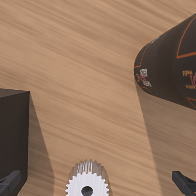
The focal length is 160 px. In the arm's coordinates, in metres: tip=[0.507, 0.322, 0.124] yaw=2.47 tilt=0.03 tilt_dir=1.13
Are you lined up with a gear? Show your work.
Gear: at (87, 178)
Where the gripper would land: (97, 142)
Error right in the picture ~ -0.009 m
Error up in the picture ~ -0.025 m
Picture right, in the arm's axes = (cos(yaw), sin(yaw)) = (cos(2.47), sin(2.47)) = (-0.783, 0.622)
Picture up, in the arm's axes = (-sin(yaw), cos(yaw)) = (-0.622, -0.783)
Move = error right * picture right + error up * picture up = -0.009 * (-0.783, 0.622) + (-0.025) * (-0.622, -0.783) = (0.023, 0.014) m
New position = tip + move = (0.507, 0.322) + (0.023, 0.014) = (0.530, 0.336) m
Length of the move = sqrt(0.023**2 + 0.014**2) = 0.027 m
Lined up (within 0.02 m)? 0.027 >= 0.02, so no
